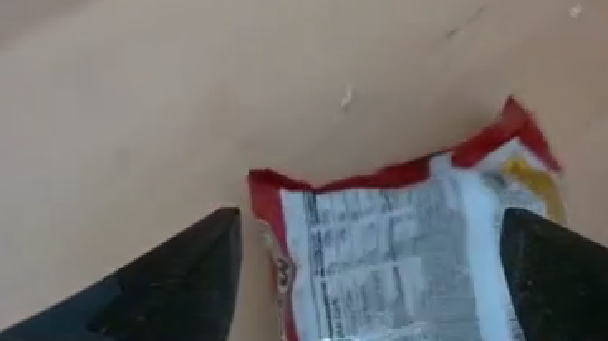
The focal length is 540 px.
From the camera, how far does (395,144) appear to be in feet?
0.673

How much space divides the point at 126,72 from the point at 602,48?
0.659 feet

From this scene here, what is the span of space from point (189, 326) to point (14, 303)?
120 mm

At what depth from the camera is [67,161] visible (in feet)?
0.580

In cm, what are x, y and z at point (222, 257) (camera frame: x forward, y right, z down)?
(9.2, -1.4, 1.4)

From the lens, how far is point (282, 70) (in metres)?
0.195

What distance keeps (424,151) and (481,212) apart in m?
0.048

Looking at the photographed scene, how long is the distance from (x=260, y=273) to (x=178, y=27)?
9.1cm

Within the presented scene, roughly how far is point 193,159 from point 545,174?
121 mm

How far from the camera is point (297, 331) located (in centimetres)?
15.8

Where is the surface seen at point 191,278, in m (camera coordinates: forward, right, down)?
(0.078, -0.016, 0.015)

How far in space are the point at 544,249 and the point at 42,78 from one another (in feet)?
0.521

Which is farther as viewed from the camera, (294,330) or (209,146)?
(209,146)

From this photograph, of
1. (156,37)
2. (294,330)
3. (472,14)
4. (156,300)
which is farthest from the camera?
(472,14)

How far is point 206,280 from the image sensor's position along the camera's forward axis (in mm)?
85

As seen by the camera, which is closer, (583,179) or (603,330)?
(603,330)

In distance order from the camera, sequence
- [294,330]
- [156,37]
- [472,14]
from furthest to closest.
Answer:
[472,14] > [156,37] > [294,330]

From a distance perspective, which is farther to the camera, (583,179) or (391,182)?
(583,179)

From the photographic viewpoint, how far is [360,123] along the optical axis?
0.202m

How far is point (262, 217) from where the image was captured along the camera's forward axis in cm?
16.2

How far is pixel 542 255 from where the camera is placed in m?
0.088

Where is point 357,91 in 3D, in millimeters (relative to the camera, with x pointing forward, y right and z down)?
(202, 20, -30)

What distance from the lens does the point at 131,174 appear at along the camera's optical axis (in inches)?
7.14
